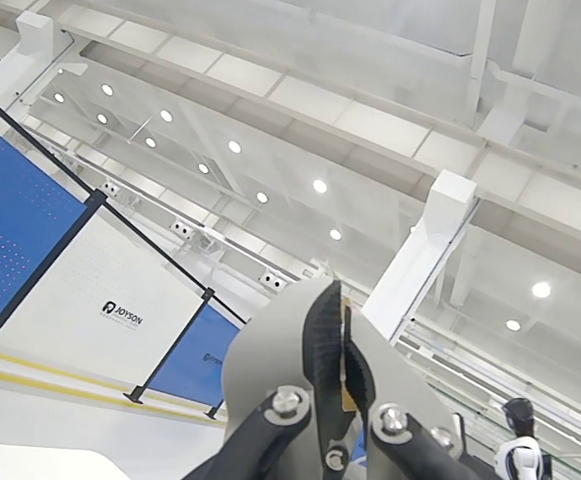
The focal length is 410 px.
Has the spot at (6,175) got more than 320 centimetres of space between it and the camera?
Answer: No.
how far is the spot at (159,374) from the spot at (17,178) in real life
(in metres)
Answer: I'd say 2.079 metres.
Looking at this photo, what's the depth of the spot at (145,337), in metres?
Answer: I'd estimate 3.344 metres.
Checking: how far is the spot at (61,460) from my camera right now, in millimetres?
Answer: The camera is 579 millimetres from the spot at (61,460).
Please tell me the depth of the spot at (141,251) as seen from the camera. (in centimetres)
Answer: The camera is 298.5 centimetres from the spot at (141,251).
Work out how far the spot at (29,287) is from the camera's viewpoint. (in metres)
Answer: Somewhere near 2.435 metres.
